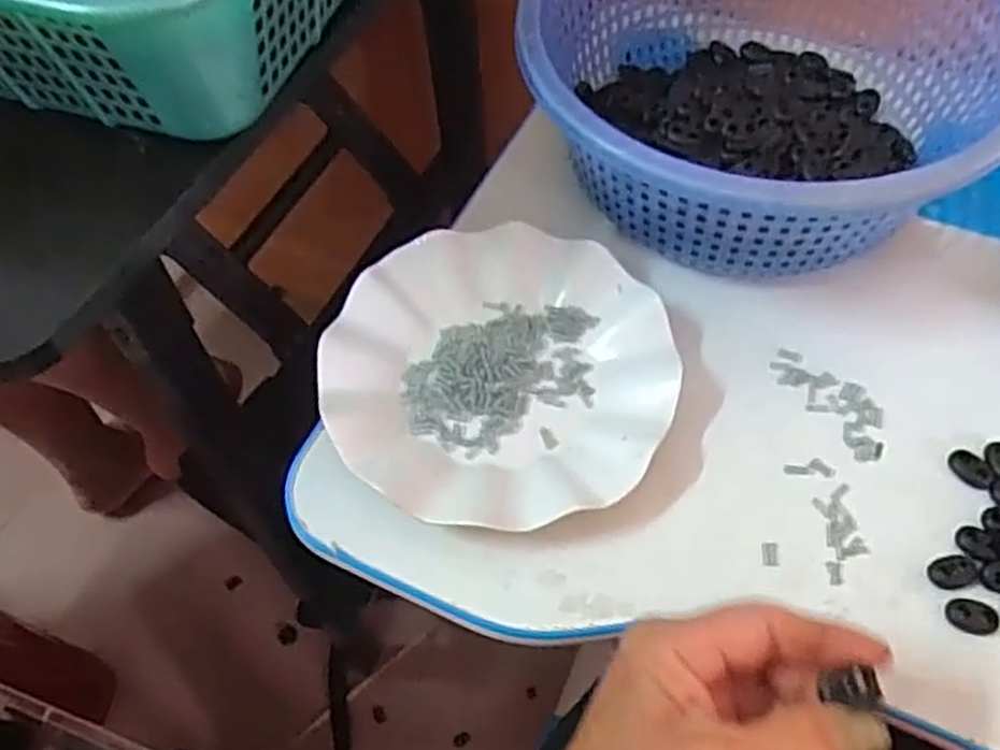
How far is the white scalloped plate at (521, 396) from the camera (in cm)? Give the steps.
Opposite edges: (315, 376), (682, 376)
Actual span ≈ 19.7 cm
Apparent span = 682 - 315 = 367 px
Focal length ≈ 840 px
Depth = focal length × actual span / apparent span = 840 × 19.7 / 367 = 45.1 cm
